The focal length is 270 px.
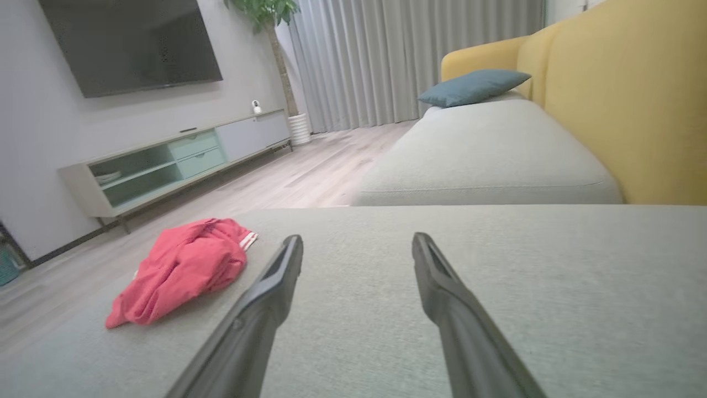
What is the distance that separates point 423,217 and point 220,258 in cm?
27.0

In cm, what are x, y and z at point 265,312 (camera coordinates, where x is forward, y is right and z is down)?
(7.6, -2.5, 2.5)

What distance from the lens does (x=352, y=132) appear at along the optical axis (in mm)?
3642

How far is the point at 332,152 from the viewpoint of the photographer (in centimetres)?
276.7

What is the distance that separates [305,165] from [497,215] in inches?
89.95

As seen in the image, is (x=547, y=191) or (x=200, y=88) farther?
(x=200, y=88)

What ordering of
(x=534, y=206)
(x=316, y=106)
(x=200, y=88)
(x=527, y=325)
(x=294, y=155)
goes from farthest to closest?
(x=316, y=106) → (x=294, y=155) → (x=200, y=88) → (x=534, y=206) → (x=527, y=325)

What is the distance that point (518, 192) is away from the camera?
20.63 inches

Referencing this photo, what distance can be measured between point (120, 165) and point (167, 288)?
2.074 meters

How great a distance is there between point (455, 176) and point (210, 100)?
285.4 centimetres

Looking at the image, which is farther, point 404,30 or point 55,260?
point 404,30

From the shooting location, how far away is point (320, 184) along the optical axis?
1.882 metres

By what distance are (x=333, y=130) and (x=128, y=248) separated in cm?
313.3

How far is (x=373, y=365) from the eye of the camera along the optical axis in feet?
0.655

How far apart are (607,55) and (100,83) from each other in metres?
2.659

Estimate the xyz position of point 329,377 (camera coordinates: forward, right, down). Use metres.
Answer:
(0.201, -0.018, 0.116)

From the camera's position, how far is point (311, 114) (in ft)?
13.541

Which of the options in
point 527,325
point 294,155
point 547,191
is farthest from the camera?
point 294,155

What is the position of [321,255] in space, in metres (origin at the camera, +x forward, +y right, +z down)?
(0.346, -0.042, 0.043)

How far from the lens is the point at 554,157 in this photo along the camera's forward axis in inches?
22.32

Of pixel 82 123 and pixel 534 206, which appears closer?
pixel 534 206

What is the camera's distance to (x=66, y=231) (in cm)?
171.2

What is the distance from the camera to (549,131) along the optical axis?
75.2cm
